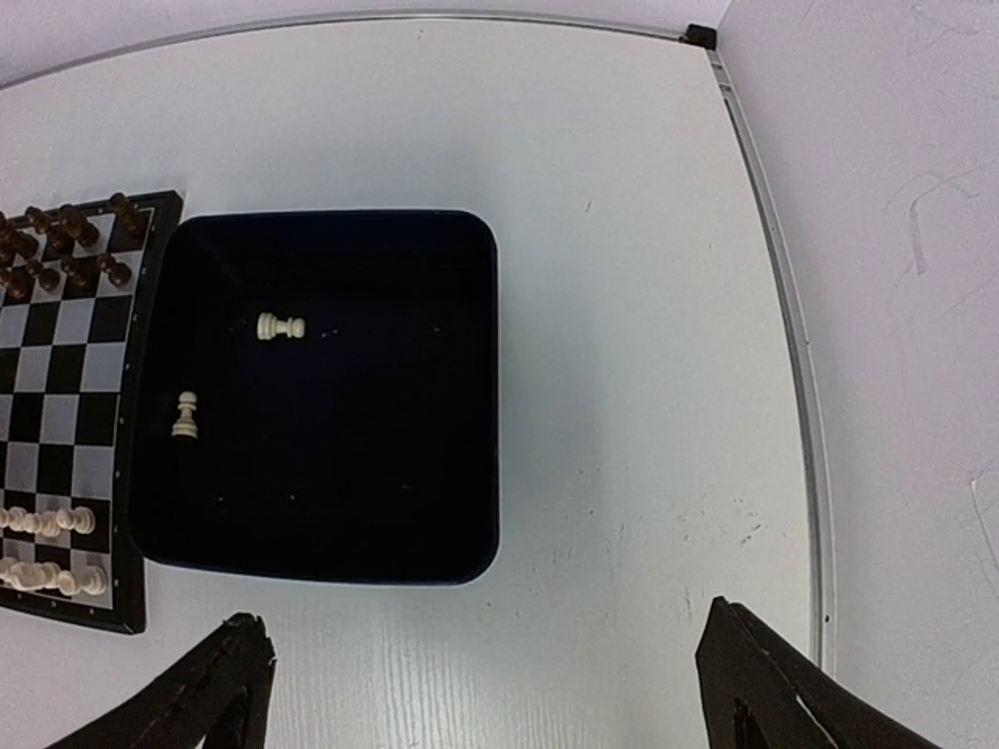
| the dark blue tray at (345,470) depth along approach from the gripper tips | 172 millimetres. |
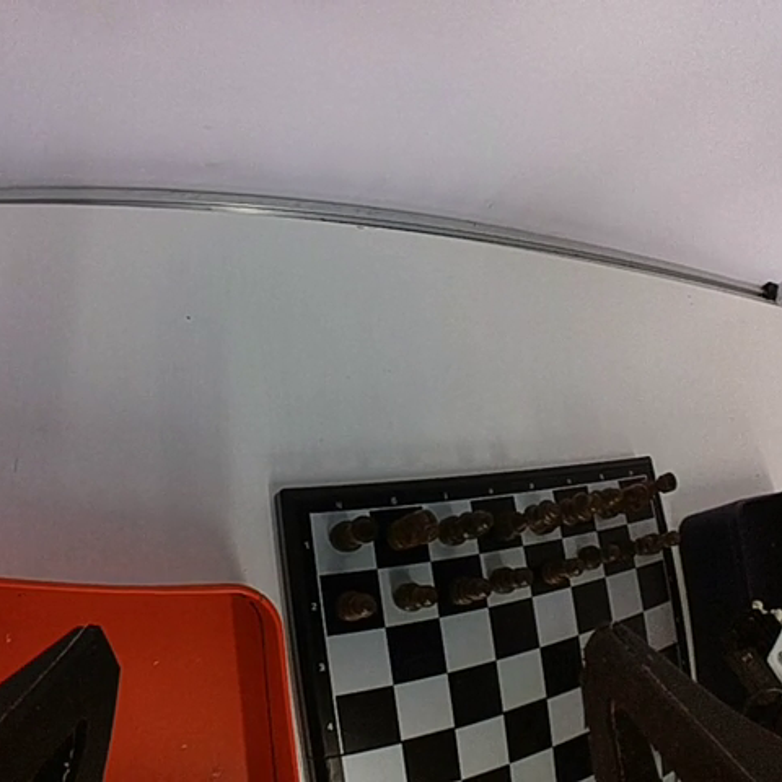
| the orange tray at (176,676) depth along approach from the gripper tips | 92 millimetres. |
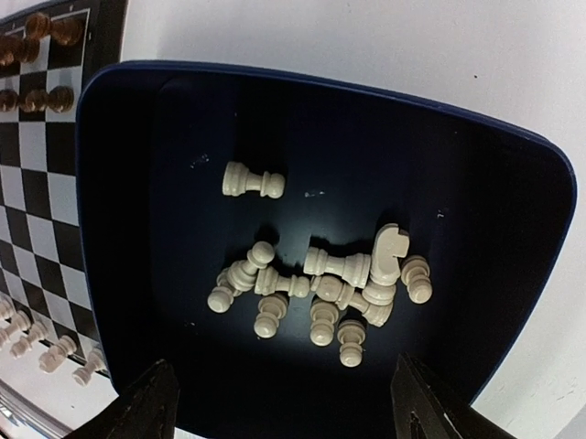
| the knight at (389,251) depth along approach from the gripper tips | 57 millimetres. |
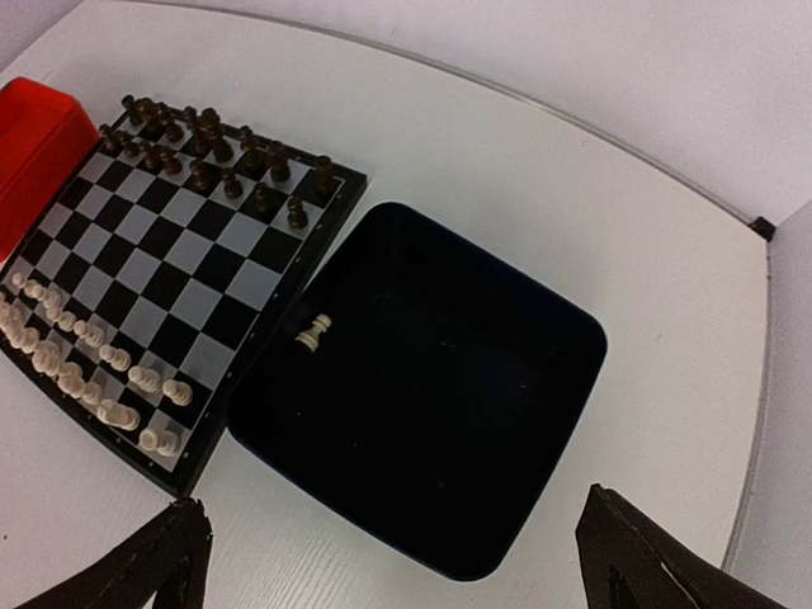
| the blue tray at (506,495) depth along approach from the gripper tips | 119 millimetres. |
